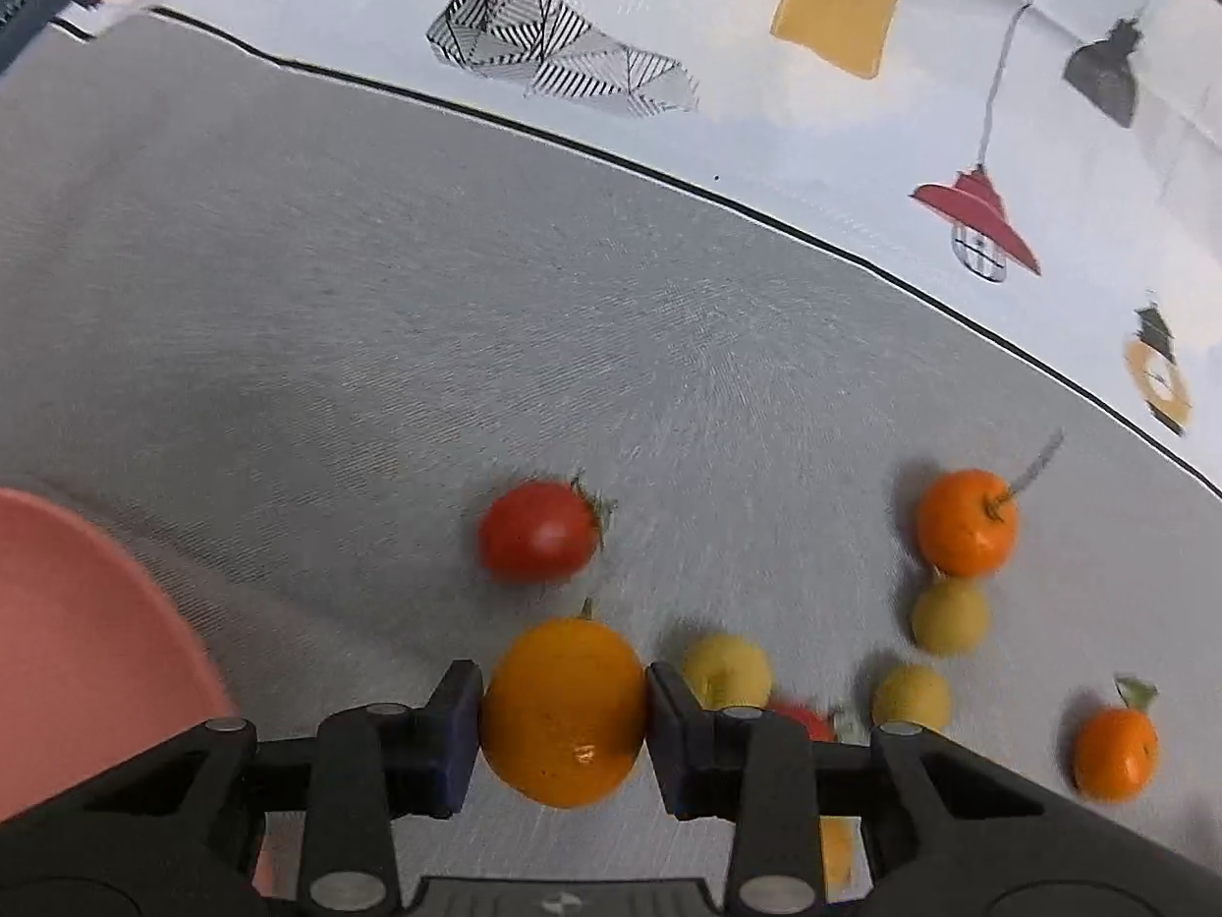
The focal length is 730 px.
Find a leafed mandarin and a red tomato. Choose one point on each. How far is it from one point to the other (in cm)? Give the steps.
Leafed mandarin: pixel (1116, 749), depth ≈ 20.7 cm
Red tomato: pixel (539, 530), depth ≈ 20.2 cm
Offset across the image ≈ 23.2 cm
Depth offset = 20.7 - 20.2 = 0.5 cm
Total distance = √(offset across the image² + depth offset²) = √(23.2² + 0.5²) = 23.2 cm
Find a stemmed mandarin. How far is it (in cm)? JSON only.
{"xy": [967, 523], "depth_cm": 21.9}
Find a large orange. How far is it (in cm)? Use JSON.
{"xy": [566, 710], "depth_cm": 13.1}
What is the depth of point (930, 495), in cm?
23.3
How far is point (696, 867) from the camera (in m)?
0.194
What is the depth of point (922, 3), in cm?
29.0
